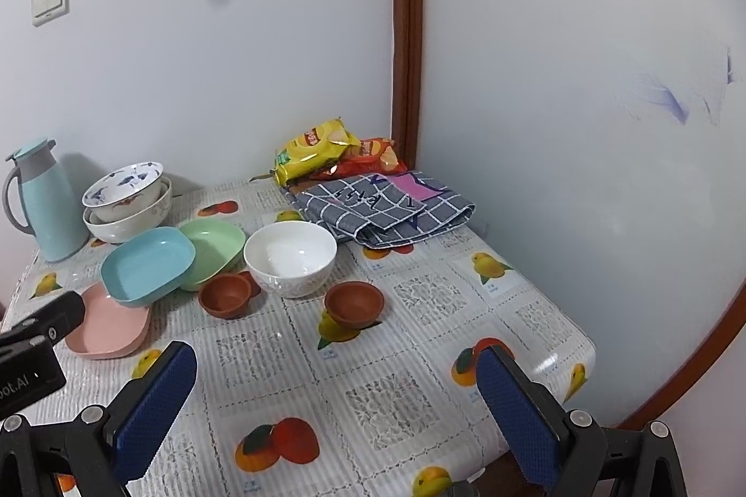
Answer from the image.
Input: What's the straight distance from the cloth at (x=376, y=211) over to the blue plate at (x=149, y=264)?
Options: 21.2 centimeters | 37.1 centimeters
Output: 37.1 centimeters
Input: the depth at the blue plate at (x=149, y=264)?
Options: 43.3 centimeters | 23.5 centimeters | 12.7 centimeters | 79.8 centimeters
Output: 43.3 centimeters
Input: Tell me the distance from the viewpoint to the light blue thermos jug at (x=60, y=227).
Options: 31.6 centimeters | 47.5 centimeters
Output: 47.5 centimeters
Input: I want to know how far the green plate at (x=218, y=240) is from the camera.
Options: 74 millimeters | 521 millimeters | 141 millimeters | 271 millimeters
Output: 521 millimeters
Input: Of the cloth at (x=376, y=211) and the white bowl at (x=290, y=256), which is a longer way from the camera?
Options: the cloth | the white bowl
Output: the cloth
